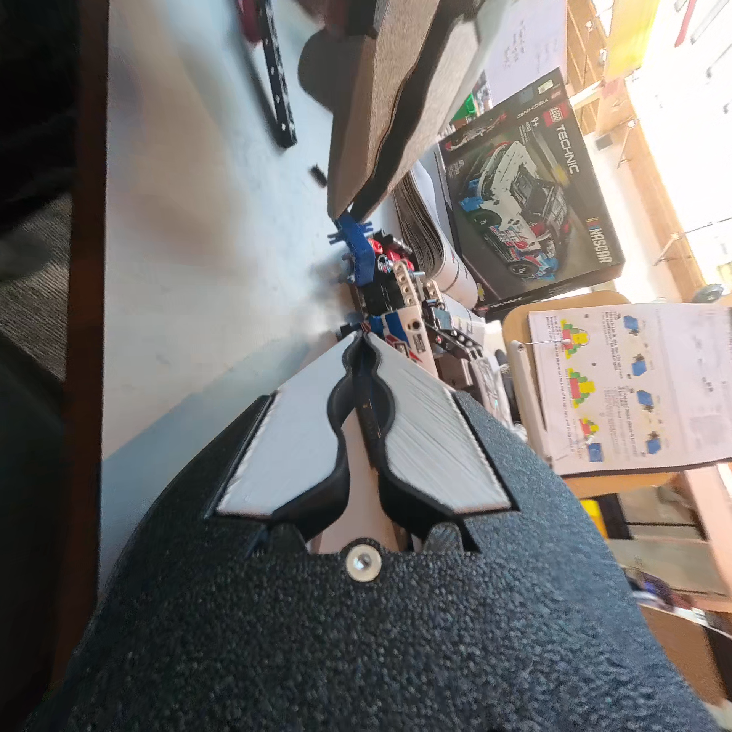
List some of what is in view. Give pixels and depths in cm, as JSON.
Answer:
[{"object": "car", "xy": [399, 289], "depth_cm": 22.8}, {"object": "printed sheet", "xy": [633, 388], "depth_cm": 52.9}, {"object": "blue beam", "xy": [360, 249], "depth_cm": 16.9}, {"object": "long black beam", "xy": [276, 79], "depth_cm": 18.5}]

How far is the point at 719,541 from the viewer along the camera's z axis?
4.822m

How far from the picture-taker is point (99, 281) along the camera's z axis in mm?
98

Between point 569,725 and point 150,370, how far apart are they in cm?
12.5

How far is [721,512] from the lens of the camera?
15.891 ft

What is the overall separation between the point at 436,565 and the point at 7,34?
0.179 meters

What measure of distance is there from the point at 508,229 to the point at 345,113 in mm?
630

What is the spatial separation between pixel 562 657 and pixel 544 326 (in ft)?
1.936

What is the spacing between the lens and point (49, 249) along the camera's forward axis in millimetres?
207

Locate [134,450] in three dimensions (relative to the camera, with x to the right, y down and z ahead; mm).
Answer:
(-71, 26, 95)

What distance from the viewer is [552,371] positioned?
53.4 centimetres

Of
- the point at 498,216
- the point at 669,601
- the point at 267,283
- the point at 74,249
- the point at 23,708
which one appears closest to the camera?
the point at 23,708

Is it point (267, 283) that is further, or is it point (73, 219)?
point (267, 283)

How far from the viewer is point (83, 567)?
82mm

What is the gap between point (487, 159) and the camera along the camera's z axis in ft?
2.274

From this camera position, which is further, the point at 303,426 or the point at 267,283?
the point at 267,283

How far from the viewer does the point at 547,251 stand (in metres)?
0.596

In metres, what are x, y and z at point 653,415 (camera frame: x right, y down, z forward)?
(0.490, 0.084, 0.523)
